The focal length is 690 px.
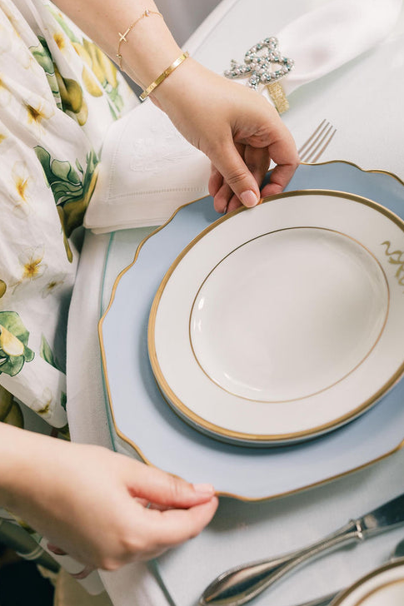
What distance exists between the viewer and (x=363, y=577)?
345 millimetres

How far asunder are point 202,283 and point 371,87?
276mm

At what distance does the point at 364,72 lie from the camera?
2.21 ft

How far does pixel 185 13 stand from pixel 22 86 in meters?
0.90

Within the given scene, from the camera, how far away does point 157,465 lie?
0.45m

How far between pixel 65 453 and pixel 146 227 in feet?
0.84

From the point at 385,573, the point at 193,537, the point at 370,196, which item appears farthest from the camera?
the point at 370,196

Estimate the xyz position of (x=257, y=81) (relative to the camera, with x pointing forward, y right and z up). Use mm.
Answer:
(670, 54, 214)

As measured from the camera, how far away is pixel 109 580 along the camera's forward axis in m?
0.45

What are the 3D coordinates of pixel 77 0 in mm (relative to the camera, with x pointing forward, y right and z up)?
(669, -120, 292)

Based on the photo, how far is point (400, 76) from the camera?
2.14 ft

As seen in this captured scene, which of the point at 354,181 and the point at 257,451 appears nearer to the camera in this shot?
the point at 257,451

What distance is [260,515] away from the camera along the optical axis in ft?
1.40

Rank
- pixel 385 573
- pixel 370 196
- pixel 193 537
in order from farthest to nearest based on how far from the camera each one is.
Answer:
1. pixel 370 196
2. pixel 193 537
3. pixel 385 573

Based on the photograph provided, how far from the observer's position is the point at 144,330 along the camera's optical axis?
53 cm

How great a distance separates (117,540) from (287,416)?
0.13 meters

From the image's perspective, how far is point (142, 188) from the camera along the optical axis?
2.07 feet

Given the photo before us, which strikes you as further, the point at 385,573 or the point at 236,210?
the point at 236,210

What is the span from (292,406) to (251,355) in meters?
0.06

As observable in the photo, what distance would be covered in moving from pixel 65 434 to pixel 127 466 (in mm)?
295

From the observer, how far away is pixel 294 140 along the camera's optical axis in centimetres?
62

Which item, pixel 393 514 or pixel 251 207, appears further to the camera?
pixel 251 207

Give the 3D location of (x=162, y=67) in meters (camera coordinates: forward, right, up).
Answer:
(0.64, -0.04, 0.22)
